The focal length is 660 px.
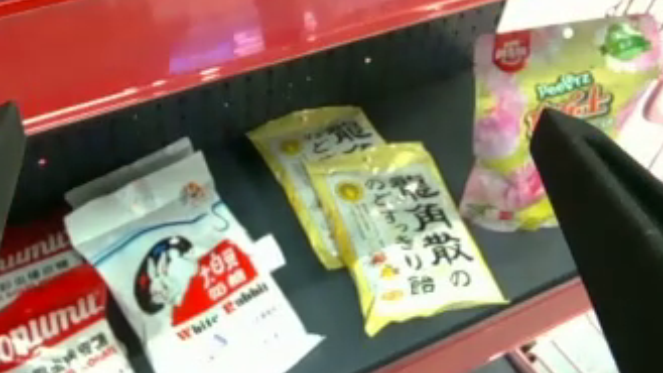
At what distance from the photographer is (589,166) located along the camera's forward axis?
119mm

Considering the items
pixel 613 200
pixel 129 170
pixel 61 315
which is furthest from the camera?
pixel 129 170

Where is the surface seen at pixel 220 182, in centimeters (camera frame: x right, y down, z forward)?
(-11.5, -0.4, 67.2)

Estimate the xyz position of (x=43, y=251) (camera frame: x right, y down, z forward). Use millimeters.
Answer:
(-257, 59, 562)

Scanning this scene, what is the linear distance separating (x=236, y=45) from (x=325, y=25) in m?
0.03

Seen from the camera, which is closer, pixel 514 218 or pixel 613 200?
pixel 613 200

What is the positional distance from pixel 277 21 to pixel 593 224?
0.434 feet

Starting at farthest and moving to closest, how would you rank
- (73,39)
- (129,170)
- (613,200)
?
1. (129,170)
2. (73,39)
3. (613,200)

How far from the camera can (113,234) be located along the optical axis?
22.07 inches

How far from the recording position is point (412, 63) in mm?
782

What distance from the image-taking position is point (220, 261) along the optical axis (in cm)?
56.4

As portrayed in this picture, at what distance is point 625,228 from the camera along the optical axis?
108 mm

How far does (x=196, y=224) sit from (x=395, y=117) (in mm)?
289

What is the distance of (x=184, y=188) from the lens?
0.61 metres

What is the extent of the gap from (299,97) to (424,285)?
0.25 metres

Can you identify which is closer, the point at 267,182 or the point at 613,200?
the point at 613,200

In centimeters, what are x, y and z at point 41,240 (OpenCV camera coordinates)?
(-26.3, 5.0, 57.0)

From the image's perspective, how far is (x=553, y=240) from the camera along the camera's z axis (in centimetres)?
68.4

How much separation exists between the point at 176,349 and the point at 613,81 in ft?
1.43

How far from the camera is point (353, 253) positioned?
0.61m

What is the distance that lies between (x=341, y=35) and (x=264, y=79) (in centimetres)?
46.2

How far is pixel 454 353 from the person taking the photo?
61.3 cm

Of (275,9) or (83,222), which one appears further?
(83,222)
